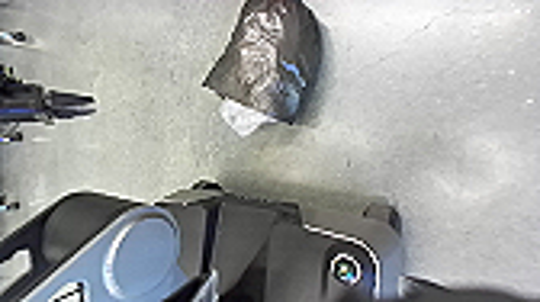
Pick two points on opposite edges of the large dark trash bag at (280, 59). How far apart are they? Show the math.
True size ≈ 23.6 cm
Edge pixels: (233, 35), (313, 76)
Apparent size = √((313 − 233)² + (76 − 35)²) = 90 px
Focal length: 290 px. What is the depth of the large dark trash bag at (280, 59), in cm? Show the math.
Distance = focal length × true size / apparent size = 290 × 23.6 / 90 = 76.0 cm
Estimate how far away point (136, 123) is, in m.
1.31
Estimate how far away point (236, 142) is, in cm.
100.7
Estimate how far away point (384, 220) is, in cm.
64.7
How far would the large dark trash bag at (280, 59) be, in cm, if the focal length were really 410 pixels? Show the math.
Distance = focal length × true size / apparent size = 410 × 23.6 / 90 = 107.5 cm
